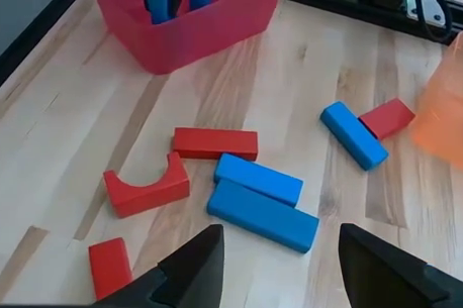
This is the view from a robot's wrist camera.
Input: A crop window is centered on the thin blue block at [269, 182]. To re-center it on the small red block at [197, 142], which way should it slide, left or right?
[A] left [B] right
Output: A
Input: If a robot sorting these two by position mixed up its rule and ordered them left-to-right instead of right-to-left, which comes first, the small red block at [197, 142] or the thin blue block at [269, 182]?
[A] the thin blue block [B] the small red block
Output: B
